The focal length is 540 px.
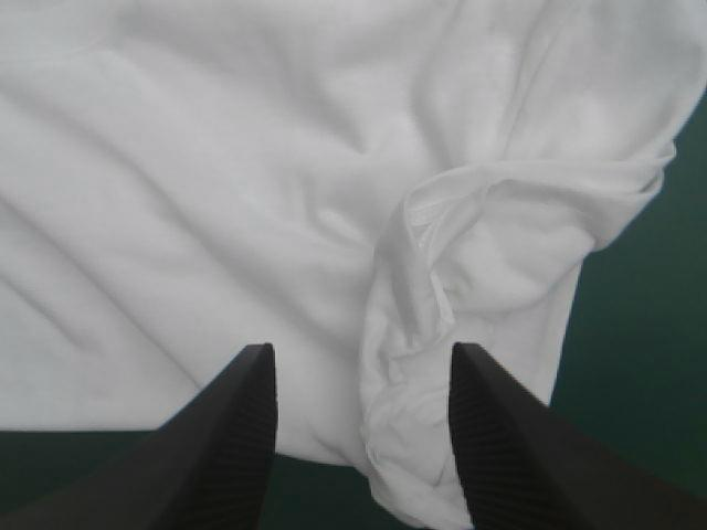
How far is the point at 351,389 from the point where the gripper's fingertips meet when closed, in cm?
12.3

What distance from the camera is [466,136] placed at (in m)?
0.214

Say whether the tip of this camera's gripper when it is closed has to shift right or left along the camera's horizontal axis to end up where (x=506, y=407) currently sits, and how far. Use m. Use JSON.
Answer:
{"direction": "right", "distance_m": 0.024}

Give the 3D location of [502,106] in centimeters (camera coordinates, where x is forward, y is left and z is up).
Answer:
(21.2, -5.8, 5.1)

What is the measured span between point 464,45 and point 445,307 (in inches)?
4.01

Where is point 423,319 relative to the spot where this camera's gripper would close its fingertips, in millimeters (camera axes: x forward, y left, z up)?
(88, -26, 1)

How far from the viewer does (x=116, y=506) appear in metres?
0.064

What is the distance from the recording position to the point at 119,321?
0.252 metres

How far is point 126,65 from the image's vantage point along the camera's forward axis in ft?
0.751

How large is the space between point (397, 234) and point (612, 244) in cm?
8.8

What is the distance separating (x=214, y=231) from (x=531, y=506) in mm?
189

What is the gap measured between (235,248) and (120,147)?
65 mm

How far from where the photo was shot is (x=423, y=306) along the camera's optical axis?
0.209 meters

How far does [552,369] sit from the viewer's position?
9.09 inches

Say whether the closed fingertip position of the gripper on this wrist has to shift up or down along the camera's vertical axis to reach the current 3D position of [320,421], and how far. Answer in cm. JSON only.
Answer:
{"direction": "down", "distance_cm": 4.8}

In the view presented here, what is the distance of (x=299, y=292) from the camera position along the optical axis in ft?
0.771

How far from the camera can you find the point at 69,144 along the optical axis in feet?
0.779

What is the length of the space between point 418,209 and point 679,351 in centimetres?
12.3

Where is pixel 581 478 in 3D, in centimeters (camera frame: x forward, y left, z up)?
(7.0, -2.9, -3.0)

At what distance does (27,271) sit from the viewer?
25.3cm

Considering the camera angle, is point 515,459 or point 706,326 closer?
point 515,459

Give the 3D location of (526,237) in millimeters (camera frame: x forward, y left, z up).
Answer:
(215, -68, 1)

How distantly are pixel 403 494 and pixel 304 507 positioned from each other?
8.8 centimetres

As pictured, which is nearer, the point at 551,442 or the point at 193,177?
the point at 551,442

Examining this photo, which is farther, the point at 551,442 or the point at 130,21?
the point at 130,21
